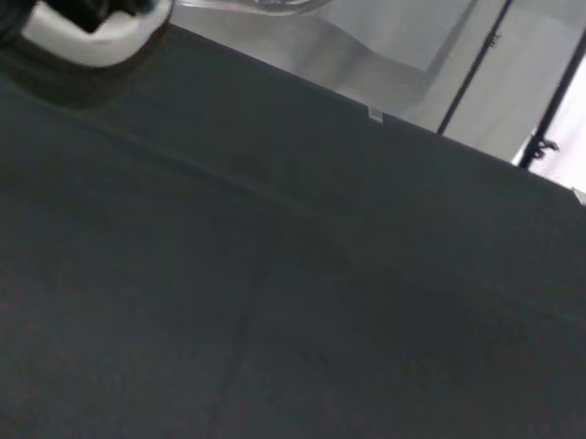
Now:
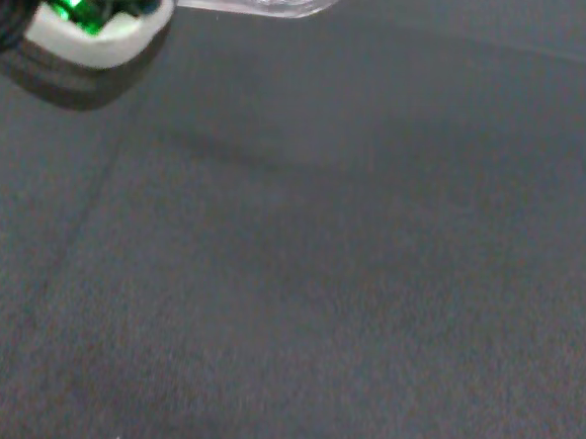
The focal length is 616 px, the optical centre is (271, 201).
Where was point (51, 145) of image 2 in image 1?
[189, 364]
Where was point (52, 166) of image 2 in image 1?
[190, 385]
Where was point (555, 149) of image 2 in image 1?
[545, 416]
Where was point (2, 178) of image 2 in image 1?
[159, 393]
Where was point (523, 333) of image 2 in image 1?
out of view
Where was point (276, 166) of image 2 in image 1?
[340, 405]
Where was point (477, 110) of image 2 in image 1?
[491, 366]
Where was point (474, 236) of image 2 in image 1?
out of view
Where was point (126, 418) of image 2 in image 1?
out of view
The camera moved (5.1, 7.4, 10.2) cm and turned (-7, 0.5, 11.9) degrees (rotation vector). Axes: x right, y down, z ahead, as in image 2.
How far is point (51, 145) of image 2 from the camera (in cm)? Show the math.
In image 1: (189, 364)
Lens distortion: small
Corrected for the turn = (189, 364) rotated by (7, -0.5, -11.9) degrees = (213, 300)
Parallax in x = 213 - 51 = 162 px
Pixels from centre = 213 - 271 = -58 px
Depth = (focal length × move right - pixels from centre × move ahead) / parallax = (616 × 5.1 - (-58) × 10.2) / 162 = (3141.6 - (-591.6)) / 162 = 3733.2 / 162 = 23.0 cm
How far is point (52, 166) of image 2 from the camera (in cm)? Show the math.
In image 1: (190, 385)
Lens distortion: small
Corrected for the turn = (190, 385) rotated by (7, -0.5, -11.9) degrees = (218, 319)
Parallax in x = 218 - 52 = 166 px
Pixels from centre = 218 - 271 = -53 px
Depth = (focal length × move right - pixels from centre × move ahead) / parallax = (616 × 5.1 - (-53) × 10.2) / 166 = (3141.6 - (-540.6)) / 166 = 3682.2 / 166 = 22.2 cm
